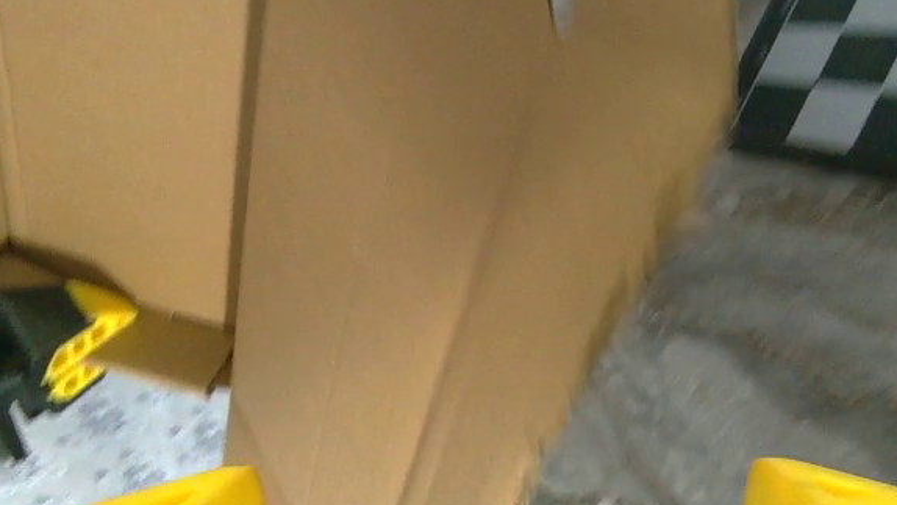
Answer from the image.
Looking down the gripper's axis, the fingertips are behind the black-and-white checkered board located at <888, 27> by 32 cm.
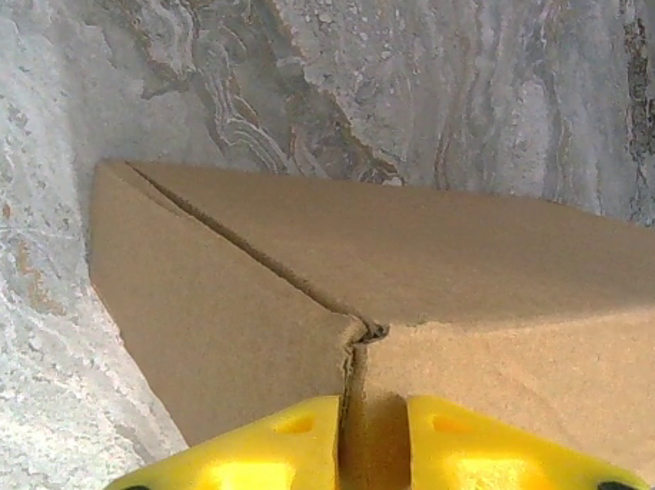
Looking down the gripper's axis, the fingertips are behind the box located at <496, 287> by 4 cm.
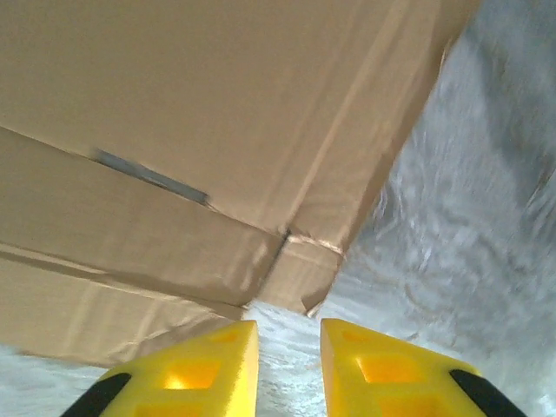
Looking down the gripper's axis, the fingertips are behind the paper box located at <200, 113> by 11 cm.
